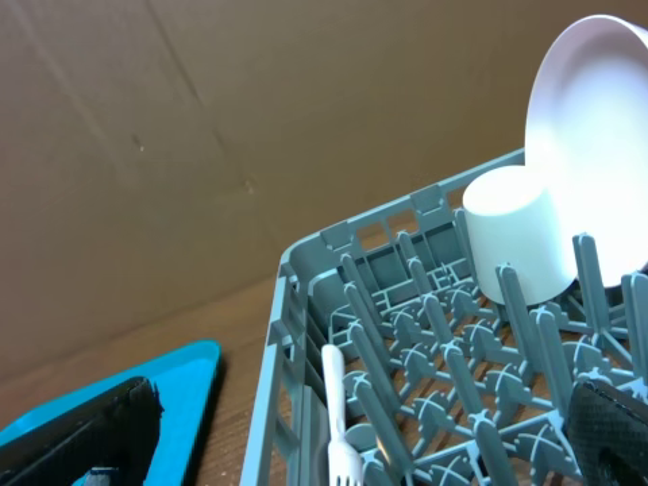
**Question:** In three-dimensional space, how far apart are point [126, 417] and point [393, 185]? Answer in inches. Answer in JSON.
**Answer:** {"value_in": 20.9}

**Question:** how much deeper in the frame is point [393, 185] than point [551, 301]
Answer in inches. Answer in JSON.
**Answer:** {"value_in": 11.1}

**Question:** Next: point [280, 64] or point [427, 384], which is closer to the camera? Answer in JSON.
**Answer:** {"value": "point [427, 384]"}

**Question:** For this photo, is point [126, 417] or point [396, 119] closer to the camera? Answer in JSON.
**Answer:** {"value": "point [126, 417]"}

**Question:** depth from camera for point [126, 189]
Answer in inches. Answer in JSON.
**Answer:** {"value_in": 23.8}

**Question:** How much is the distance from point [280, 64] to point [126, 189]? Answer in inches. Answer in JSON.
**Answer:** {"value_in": 10.4}

